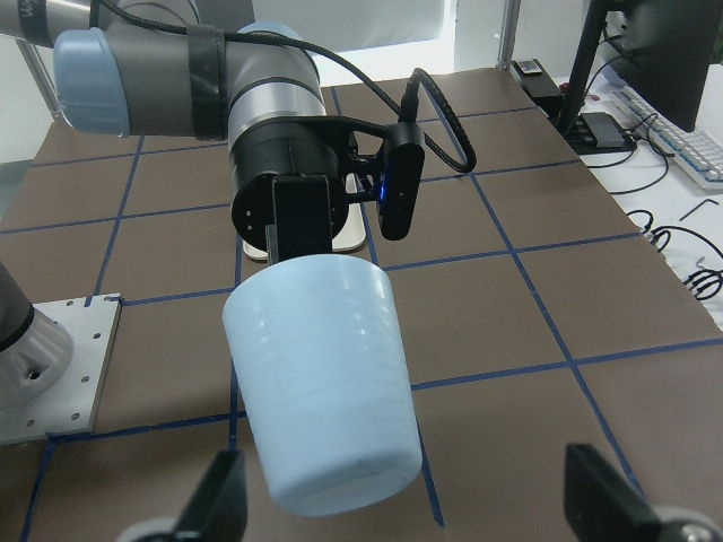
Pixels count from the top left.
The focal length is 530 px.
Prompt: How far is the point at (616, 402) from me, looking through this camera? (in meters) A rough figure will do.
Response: 0.70 m

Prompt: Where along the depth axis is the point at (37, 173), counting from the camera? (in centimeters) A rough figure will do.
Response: 117 cm

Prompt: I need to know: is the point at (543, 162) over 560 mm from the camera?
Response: yes

